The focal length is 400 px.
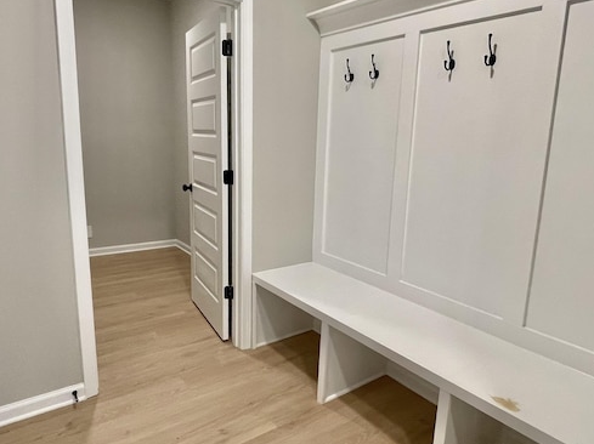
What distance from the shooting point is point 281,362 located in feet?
8.15

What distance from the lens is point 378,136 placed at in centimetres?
217

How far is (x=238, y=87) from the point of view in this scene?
2.28m

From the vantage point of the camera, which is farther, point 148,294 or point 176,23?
point 176,23

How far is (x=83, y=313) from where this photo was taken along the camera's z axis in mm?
2024

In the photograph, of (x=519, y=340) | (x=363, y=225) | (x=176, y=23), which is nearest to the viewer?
(x=519, y=340)

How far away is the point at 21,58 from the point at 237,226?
1.28 m

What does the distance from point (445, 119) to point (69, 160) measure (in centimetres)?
173

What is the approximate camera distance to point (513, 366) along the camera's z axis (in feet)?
4.82

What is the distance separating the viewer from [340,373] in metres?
2.13

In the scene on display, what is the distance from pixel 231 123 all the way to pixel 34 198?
3.49ft

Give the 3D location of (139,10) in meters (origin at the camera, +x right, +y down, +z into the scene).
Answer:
(-1.66, -2.24, 4.31)

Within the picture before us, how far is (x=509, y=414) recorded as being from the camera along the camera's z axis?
4.00 feet

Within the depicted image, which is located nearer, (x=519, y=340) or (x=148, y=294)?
(x=519, y=340)

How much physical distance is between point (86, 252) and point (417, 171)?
5.46ft

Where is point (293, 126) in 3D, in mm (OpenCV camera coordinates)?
(-17, -596, 2490)

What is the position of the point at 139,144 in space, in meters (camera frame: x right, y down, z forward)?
(-1.75, -0.86, 4.56)

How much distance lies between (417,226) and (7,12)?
6.56 feet

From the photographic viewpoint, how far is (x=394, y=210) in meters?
2.11

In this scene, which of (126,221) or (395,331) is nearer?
(395,331)

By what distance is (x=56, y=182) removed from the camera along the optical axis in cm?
186

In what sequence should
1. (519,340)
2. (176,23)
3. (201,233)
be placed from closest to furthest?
(519,340)
(201,233)
(176,23)

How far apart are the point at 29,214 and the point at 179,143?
2.92 metres
